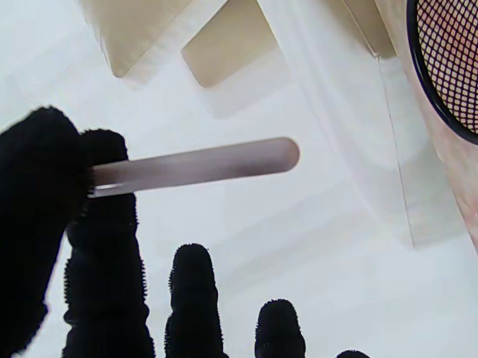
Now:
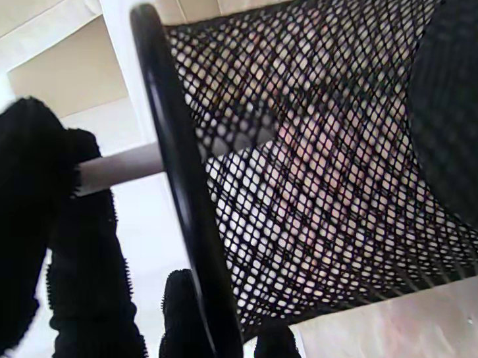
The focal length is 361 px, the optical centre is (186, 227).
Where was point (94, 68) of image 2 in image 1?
[245, 28]
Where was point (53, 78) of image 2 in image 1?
[214, 45]
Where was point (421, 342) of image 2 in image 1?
out of view
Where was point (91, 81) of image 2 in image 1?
[245, 40]
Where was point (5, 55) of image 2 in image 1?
[175, 36]
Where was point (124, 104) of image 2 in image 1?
[275, 52]
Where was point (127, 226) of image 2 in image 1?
hidden
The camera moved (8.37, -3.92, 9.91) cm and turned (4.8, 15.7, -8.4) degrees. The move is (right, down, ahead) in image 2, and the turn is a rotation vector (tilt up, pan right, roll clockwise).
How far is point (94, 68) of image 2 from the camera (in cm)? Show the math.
Match in image 1: (245, 28)
Lens distortion: small
Without the rotation = (245, 28) rotated by (-4.8, -15.7, 8.4) degrees = (170, 72)
Disparity in x = 170 - 94 = 76 px
Pixels from centre = 170 - 186 = -16 px
Depth = (focal length * move right - pixels from centre * move ahead) / disparity = (361 * 8.37 - (-16) * 9.91) / 76 = (3021.57 - (-158.56)) / 76 = 3180.13 / 76 = 41.8 cm
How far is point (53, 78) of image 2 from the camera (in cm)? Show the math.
Match in image 1: (214, 45)
Lens distortion: small
Without the rotation = (214, 45) rotated by (-4.8, -15.7, 8.4) degrees = (139, 79)
Disparity in x = 139 - 53 = 86 px
Pixels from centre = 139 - 186 = -47 px
Depth = (focal length * move right - pixels from centre * move ahead) / disparity = (361 * 8.37 - (-47) * 9.91) / 86 = (3021.57 - (-465.77)) / 86 = 3487.34 / 86 = 40.6 cm
